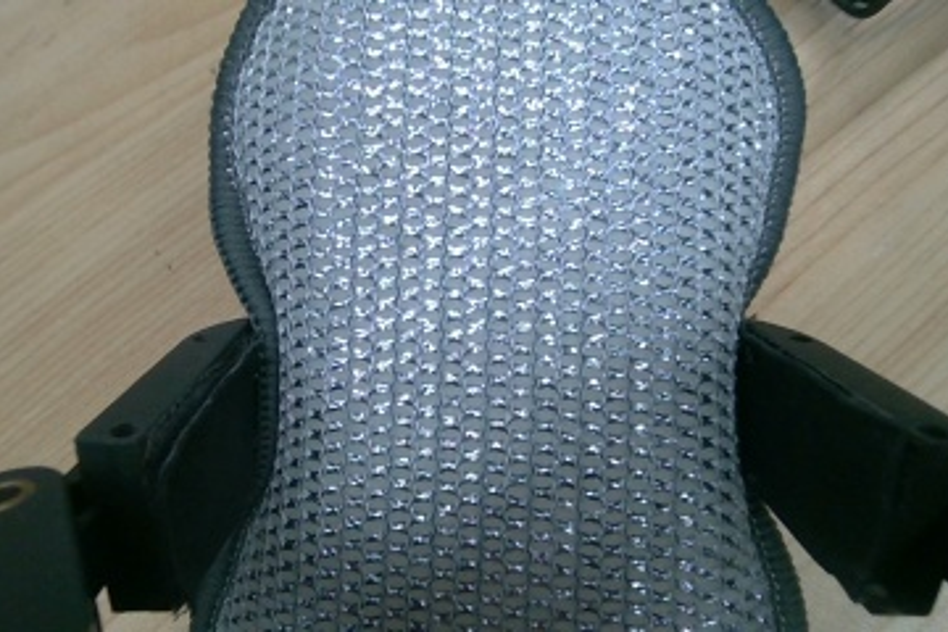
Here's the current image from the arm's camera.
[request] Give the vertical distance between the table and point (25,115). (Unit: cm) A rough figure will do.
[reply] 0
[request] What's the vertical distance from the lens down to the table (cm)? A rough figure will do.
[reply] 15
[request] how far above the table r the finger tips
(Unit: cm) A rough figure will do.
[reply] 3
